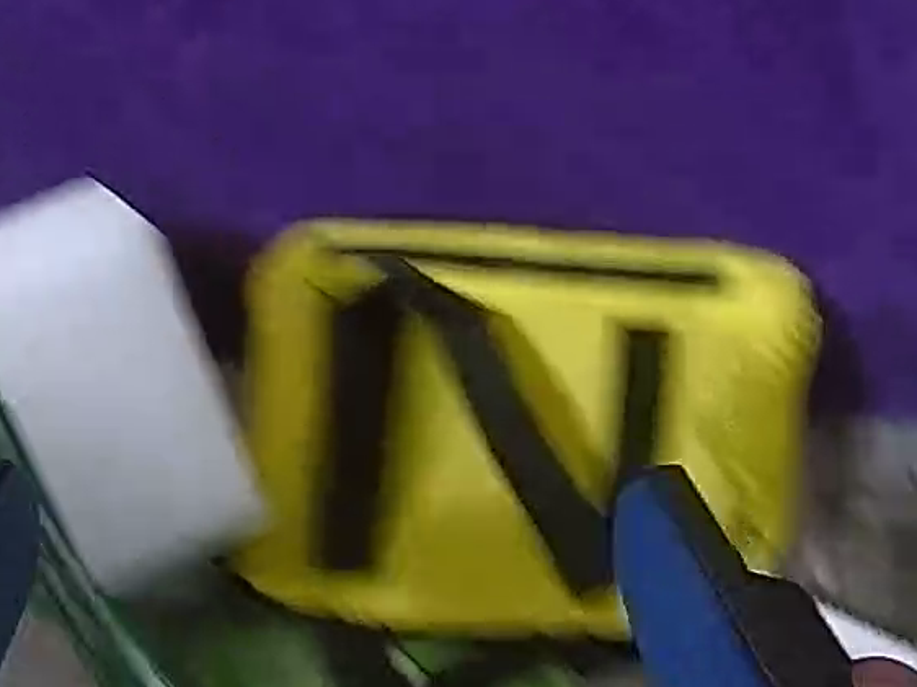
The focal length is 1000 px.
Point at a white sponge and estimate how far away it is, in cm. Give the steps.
Pixel: (118, 382)
Edge pixels: (32, 202), (184, 568)
Span in the image = √((184 - 32)² + (568 - 202)²) = 396 px
Actual span ≈ 6.1 cm
Depth = focal length · actual span / span in the image = 1000 · 6.1 / 396 = 15.4 cm
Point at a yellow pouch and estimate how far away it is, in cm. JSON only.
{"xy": [526, 415], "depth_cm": 16.9}
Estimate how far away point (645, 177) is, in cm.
24.1
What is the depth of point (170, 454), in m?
0.14
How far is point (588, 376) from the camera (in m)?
0.17
